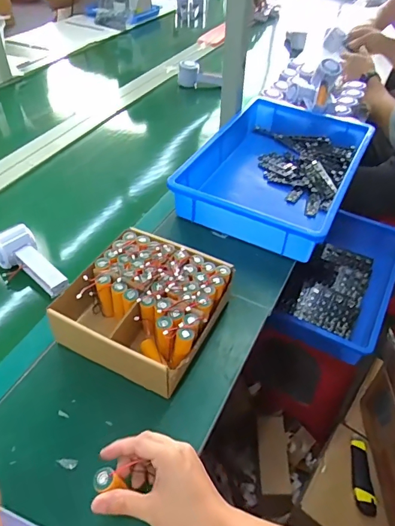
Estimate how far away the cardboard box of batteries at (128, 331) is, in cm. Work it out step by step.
Edge pixels: (72, 282), (199, 350)
Real span ≈ 20.3 cm
Span in pixels = √((199 − 72)² + (350 − 282)²) = 144 px
Focal length ≈ 420 px
Depth = focal length × real span ÷ span in pixels = 420 × 20.3 ÷ 144 = 59.2 cm
